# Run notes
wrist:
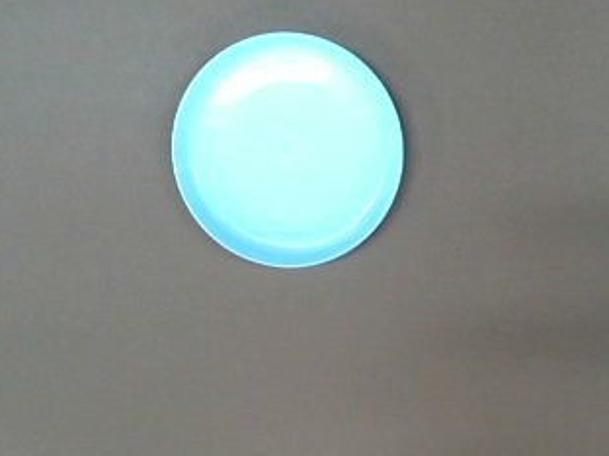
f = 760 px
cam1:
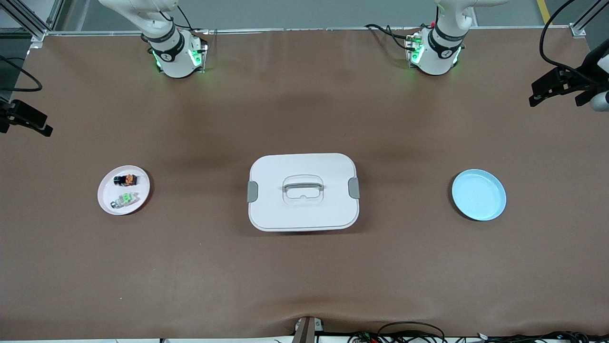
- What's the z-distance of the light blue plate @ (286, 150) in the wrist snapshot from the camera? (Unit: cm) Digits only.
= 62.3
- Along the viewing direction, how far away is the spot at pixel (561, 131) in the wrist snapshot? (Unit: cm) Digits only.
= 59.7
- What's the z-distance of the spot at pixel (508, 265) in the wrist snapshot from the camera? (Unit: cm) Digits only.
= 61.8
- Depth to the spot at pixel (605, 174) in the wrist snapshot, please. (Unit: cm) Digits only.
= 59.6
